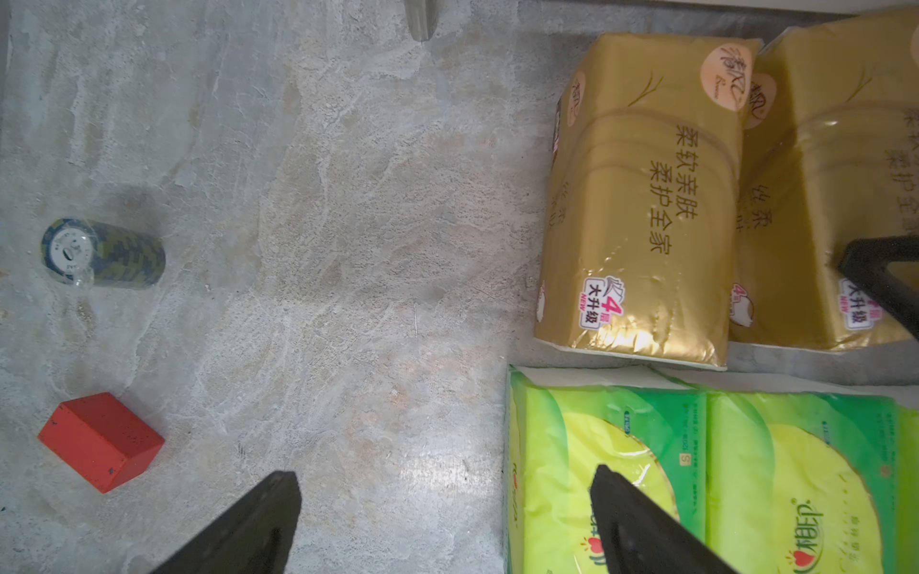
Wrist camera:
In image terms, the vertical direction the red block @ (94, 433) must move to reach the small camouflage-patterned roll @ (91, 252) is up.
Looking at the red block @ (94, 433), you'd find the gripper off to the right in this shot.
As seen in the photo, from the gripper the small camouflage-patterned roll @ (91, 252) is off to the left.
